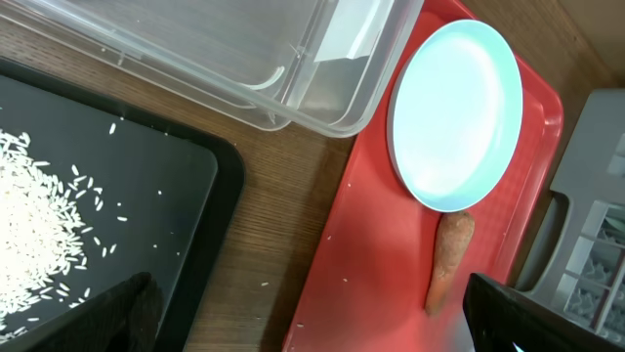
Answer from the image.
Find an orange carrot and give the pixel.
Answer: 448,259
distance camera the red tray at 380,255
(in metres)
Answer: approx. 0.319m
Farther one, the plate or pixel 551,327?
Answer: the plate
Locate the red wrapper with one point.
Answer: no red wrapper visible
